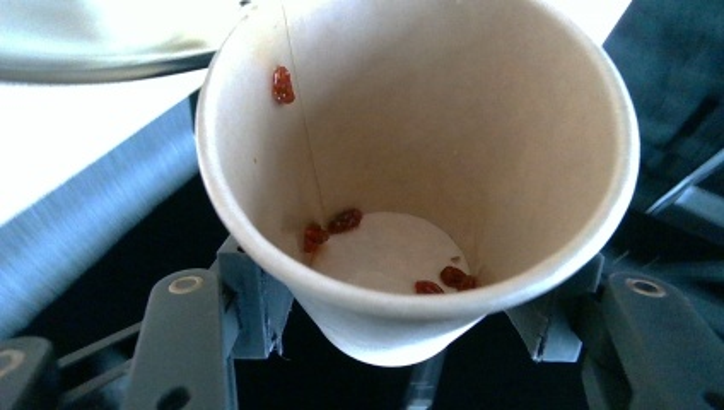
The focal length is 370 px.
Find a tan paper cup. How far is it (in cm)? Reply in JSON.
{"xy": [424, 93], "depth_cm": 10.2}
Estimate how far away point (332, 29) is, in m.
0.085
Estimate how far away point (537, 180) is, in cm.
8.3
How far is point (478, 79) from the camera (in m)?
0.091
